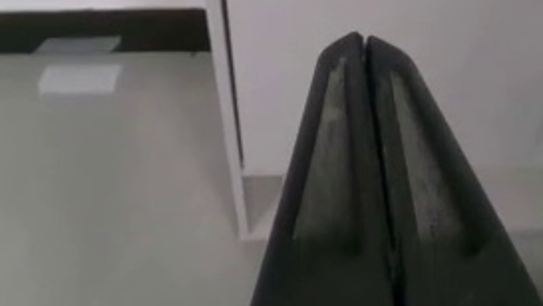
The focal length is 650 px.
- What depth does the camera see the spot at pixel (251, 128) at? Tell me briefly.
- 413 millimeters.
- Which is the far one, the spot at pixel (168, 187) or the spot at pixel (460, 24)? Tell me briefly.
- Probably the spot at pixel (168, 187).
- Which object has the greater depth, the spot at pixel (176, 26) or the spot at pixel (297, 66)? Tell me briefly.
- The spot at pixel (176, 26), by depth.
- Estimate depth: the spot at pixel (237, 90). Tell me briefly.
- 384 millimeters from the camera.
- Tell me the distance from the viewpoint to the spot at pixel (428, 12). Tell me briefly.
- Somewhere near 335 millimeters.
